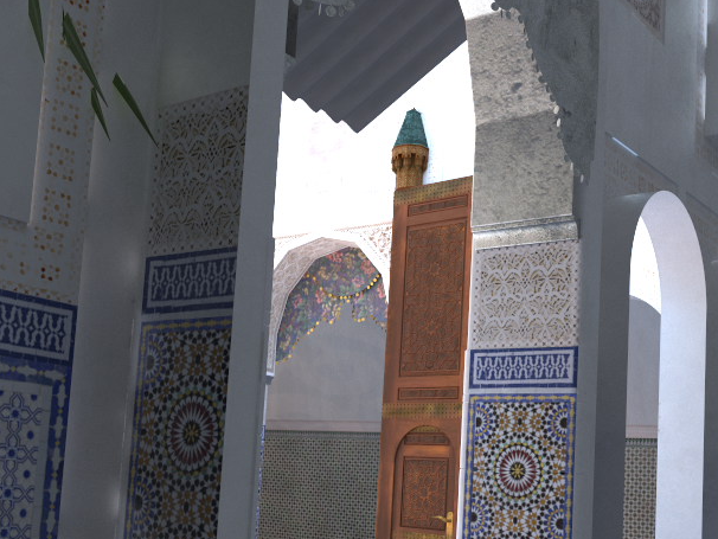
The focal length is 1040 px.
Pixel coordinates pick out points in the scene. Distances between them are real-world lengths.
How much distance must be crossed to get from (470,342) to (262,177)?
1.16m

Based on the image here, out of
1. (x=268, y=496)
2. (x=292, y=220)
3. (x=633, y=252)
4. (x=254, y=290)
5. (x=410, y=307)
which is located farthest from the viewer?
(x=268, y=496)

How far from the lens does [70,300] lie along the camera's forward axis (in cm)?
158

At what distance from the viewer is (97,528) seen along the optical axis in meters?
1.59

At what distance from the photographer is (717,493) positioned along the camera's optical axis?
369 cm

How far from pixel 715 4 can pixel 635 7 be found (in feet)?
2.47

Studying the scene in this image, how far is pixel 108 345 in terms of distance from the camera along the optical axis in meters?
1.65

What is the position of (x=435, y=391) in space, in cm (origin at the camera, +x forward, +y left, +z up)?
(517, -38, -61)

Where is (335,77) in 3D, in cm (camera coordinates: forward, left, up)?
(327, 8, 59)

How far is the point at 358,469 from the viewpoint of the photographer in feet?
26.9

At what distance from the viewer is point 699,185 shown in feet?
13.1

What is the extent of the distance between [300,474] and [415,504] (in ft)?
11.7

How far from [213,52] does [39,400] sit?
0.63 meters

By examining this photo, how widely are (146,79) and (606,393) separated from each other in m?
1.75

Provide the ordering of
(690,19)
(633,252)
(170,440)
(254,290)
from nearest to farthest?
1. (254,290)
2. (170,440)
3. (690,19)
4. (633,252)

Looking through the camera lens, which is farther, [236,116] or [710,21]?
[710,21]

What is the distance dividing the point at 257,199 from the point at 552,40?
3.60 ft

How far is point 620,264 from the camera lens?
3.05m

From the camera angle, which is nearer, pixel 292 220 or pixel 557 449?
pixel 557 449

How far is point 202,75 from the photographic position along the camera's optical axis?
1.72 m

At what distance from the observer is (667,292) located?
11.9 ft

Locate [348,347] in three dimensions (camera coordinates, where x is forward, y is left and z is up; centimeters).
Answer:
(852, 8, -64)

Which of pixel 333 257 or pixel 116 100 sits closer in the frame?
pixel 116 100
